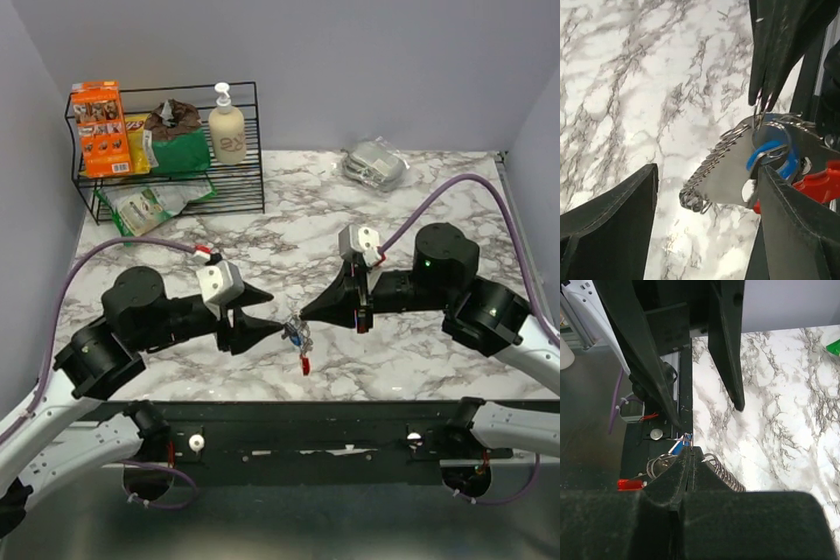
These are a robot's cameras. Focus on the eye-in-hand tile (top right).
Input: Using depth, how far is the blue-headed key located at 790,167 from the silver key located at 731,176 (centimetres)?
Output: 3.6 centimeters.
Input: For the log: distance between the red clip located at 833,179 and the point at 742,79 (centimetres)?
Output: 44.4 centimeters.
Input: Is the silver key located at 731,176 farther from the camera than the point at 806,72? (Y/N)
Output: N.
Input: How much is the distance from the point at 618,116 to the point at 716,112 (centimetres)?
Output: 17.2 centimeters.
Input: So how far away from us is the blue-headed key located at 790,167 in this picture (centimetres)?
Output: 17.2 centimeters.
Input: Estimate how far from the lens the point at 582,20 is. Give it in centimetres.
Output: 69.5 centimeters.
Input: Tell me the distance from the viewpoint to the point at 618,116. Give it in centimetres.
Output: 55.8 centimeters.
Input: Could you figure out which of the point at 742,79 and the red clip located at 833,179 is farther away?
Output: The point at 742,79.
